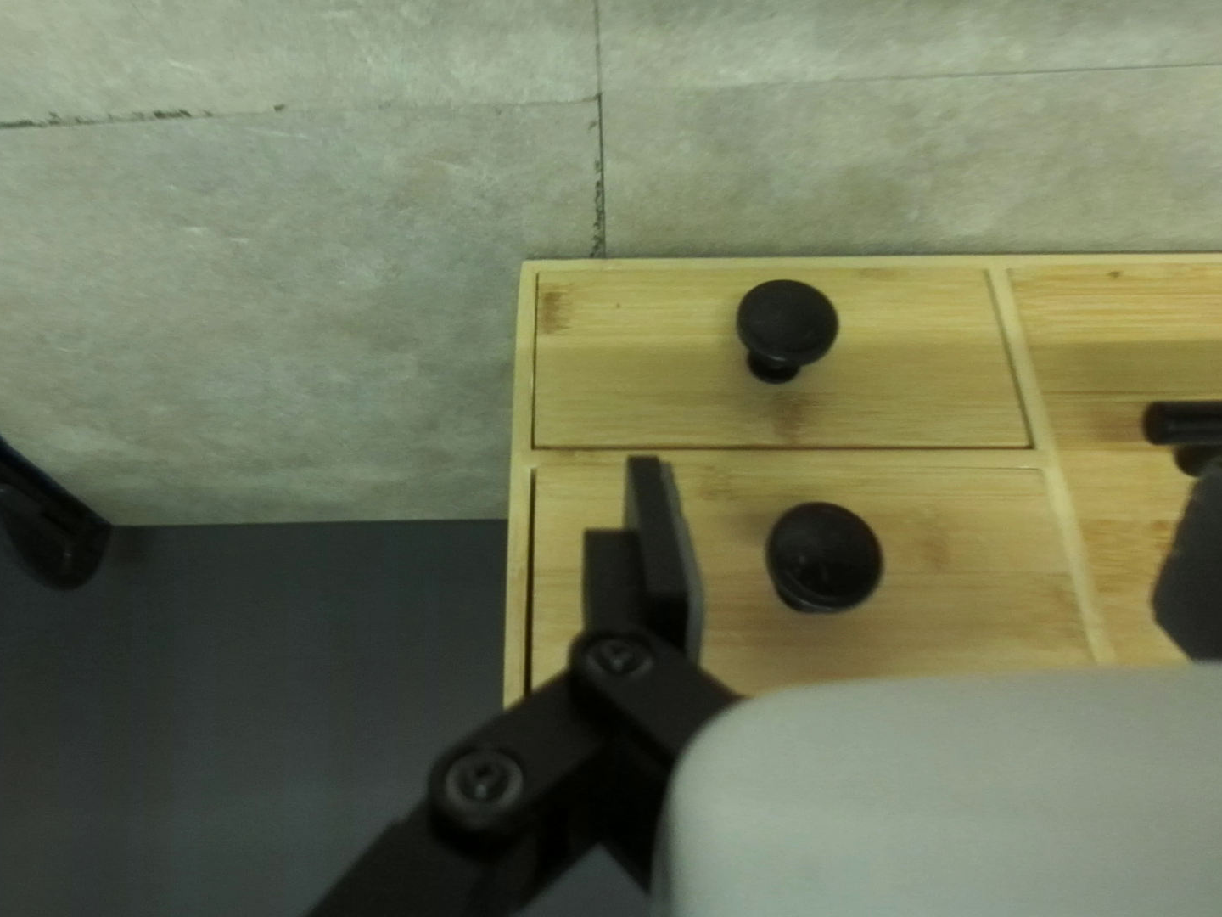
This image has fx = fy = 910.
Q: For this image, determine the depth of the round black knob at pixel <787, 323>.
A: Around 24.6 cm.
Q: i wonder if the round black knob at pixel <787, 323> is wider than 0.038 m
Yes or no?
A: no
